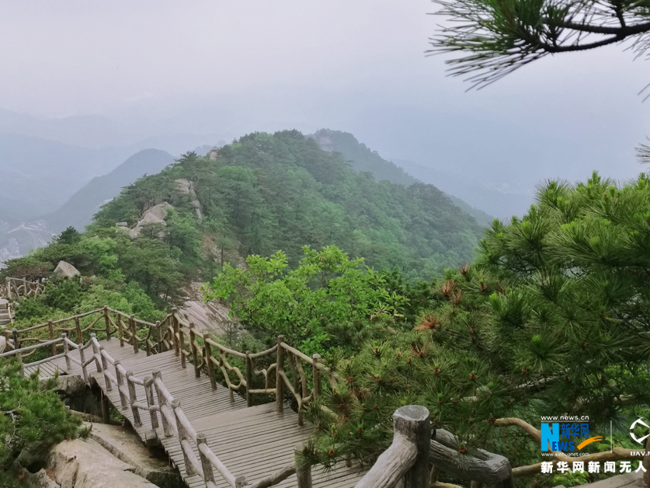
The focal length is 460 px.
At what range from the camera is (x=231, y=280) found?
7820mm

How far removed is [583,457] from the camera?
9.52 feet

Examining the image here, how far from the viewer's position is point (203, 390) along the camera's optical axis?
20.8ft

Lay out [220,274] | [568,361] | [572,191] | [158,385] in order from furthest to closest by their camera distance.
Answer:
[220,274], [158,385], [572,191], [568,361]

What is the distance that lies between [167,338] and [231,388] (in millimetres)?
3028

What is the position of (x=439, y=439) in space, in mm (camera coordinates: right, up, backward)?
(516, -884, -2066)

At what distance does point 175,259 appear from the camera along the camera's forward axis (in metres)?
22.5

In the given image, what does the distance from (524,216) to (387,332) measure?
3.22m

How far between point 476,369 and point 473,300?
42 cm

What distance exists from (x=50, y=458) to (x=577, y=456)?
4841mm

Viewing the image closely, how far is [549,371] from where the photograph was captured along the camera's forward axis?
78.3 inches

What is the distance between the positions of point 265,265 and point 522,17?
22.4ft

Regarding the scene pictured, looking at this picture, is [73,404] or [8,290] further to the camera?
[8,290]

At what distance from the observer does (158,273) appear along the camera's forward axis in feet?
63.6

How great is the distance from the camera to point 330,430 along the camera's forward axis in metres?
2.31

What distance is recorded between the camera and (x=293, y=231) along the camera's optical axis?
112ft

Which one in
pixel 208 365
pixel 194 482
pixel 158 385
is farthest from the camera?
pixel 208 365

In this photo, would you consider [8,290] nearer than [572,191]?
No

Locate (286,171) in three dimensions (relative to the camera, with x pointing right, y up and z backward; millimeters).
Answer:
(-4007, 7617, -47864)

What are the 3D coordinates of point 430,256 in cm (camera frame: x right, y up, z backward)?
(971, -111, -4203)

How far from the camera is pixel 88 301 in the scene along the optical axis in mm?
13823

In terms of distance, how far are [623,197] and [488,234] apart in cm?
84

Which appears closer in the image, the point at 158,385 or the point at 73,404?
the point at 158,385
